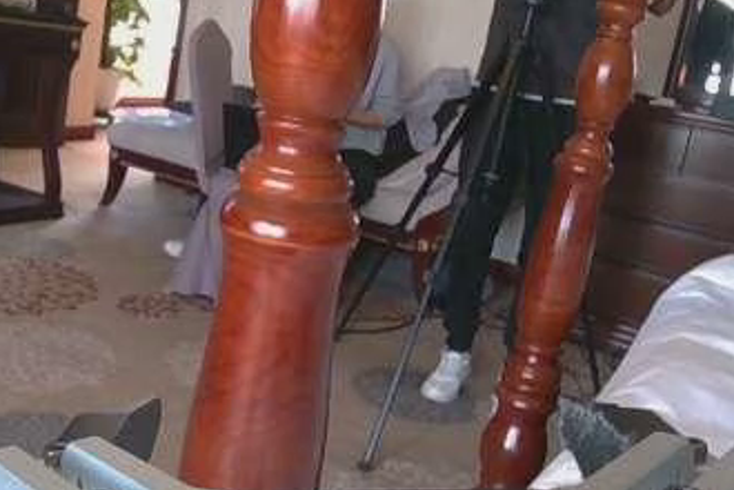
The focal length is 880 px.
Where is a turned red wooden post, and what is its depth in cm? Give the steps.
Position in the image: (290, 223)
Endpoints: (254, 68), (362, 84)
Apparent span = sqrt((362 - 254)^2 + (84 - 68)^2) = 109 px
True span ≈ 6.4 cm
Depth = focal length * true span / apparent span = 880 * 6.4 / 109 = 51.7 cm
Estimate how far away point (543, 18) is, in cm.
217.1
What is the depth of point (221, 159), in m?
2.910
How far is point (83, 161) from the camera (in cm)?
481.0
